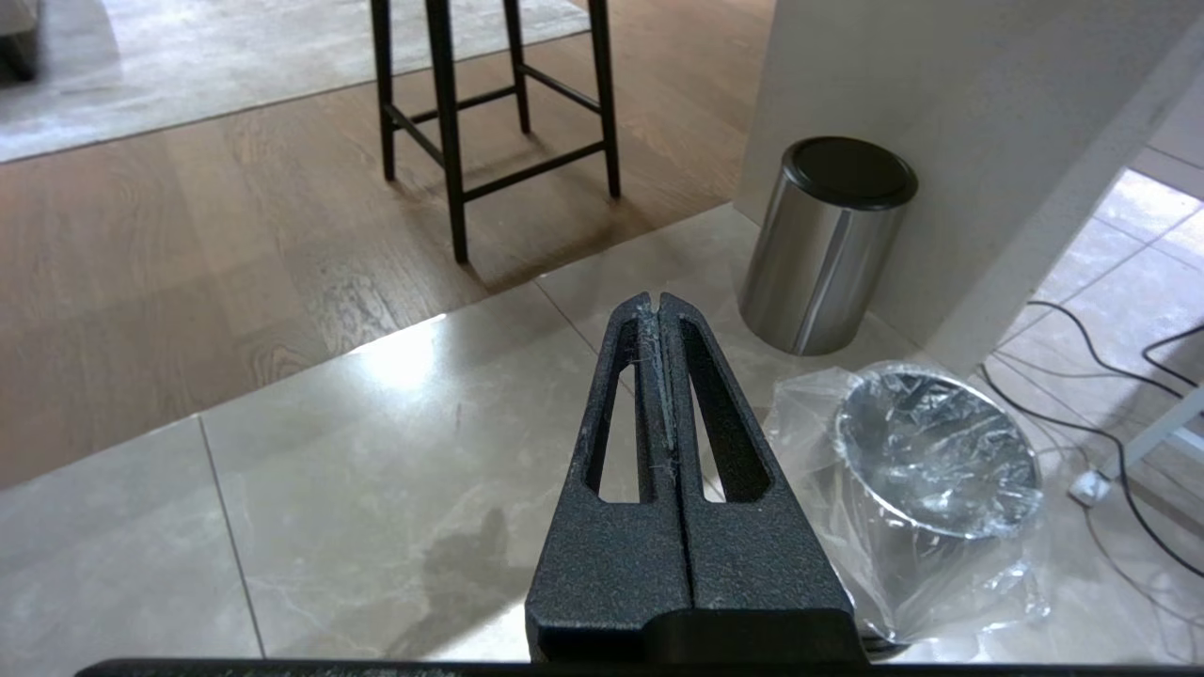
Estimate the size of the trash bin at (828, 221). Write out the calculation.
Actual span ~ 38.2 cm
Edges: (776, 346), (863, 141)
Span in pixels = sqrt((863 - 776)**2 + (346 - 141)**2) = 223 px
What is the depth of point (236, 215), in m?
1.416
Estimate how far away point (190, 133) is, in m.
1.679
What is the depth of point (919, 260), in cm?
108.3
